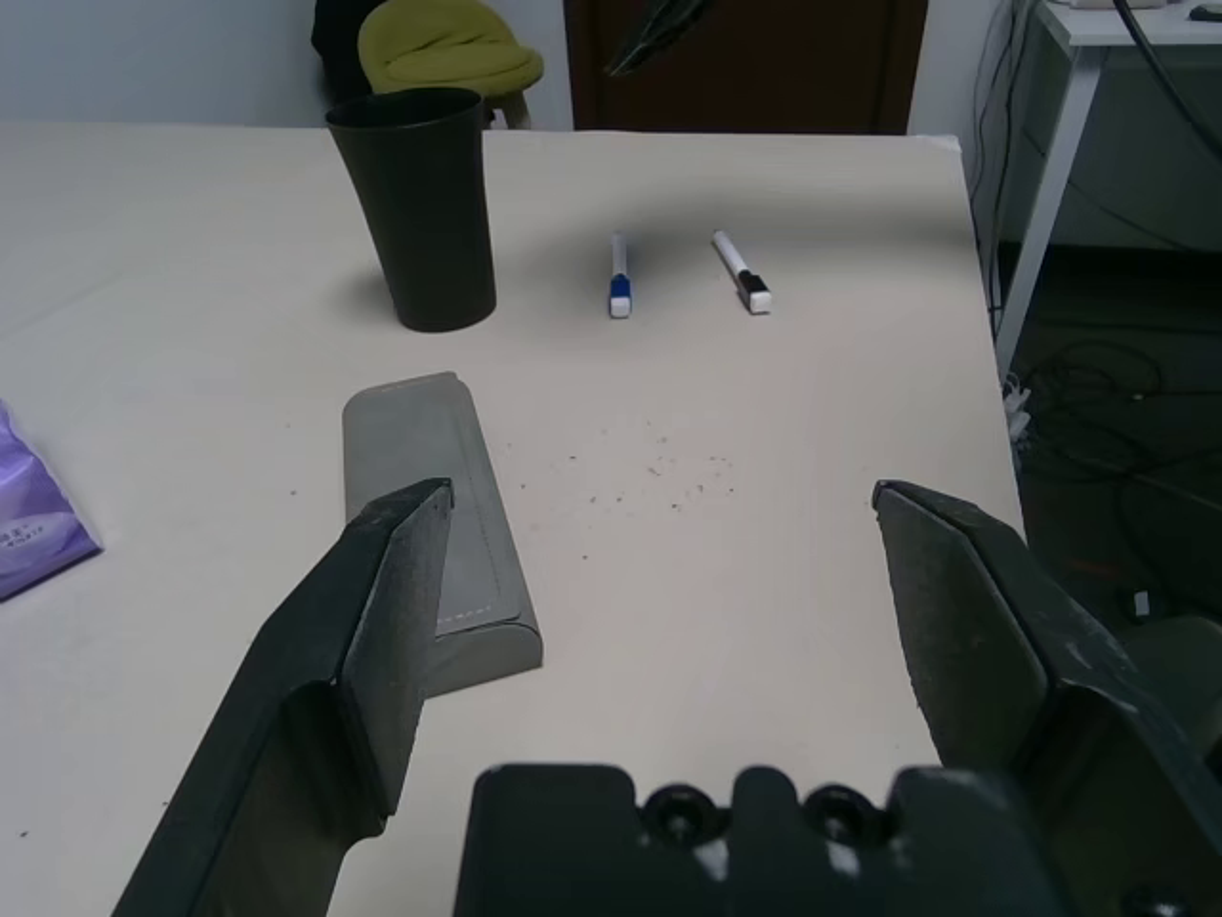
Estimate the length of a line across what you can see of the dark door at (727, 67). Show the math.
True size ≈ 92.7 cm
Opposite edges: (571, 67), (915, 67)
Size in the image = 915 − 571 = 344 px
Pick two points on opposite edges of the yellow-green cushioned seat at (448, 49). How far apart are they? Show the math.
True size ≈ 37.4 cm
Opposite edges: (361, 49), (533, 49)
Size in the image = 533 − 361 = 172 px
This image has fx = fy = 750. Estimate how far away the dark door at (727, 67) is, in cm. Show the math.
Distance from the camera = focal length × true size ÷ size in the image = 750 × 92.7 ÷ 344 = 202.1 cm
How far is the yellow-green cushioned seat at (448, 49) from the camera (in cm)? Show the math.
Distance from the camera = focal length × true size ÷ size in the image = 750 × 37.4 ÷ 172 = 163.1 cm
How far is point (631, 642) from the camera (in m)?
0.251
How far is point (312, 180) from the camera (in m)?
0.684
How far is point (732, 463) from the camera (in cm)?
32.1
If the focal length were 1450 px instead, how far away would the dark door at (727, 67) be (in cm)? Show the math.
Distance from the camera = focal length × true size ÷ size in the image = 1450 × 92.7 ÷ 344 = 390.7 cm
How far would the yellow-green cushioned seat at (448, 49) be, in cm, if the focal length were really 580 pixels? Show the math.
Distance from the camera = focal length × true size ÷ size in the image = 580 × 37.4 ÷ 172 = 126.1 cm
